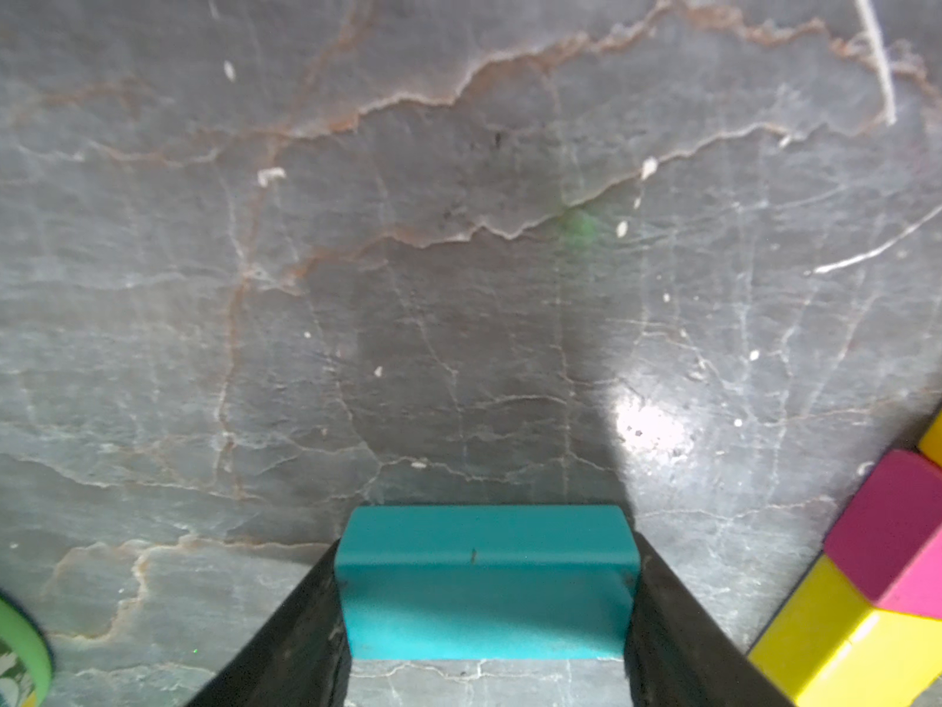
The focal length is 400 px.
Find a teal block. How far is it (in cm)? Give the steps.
Location: (455, 580)
Opposite edges: (338, 583), (636, 582)
Apparent span = √((636 - 338)² + (583 - 582)²) = 298 px
Actual span ≈ 6.0 cm
Depth = focal length × actual span / apparent span = 400 × 6.0 / 298 = 8.1 cm
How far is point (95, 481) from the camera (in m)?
0.087
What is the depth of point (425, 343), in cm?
7.6
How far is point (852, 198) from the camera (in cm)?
6.7
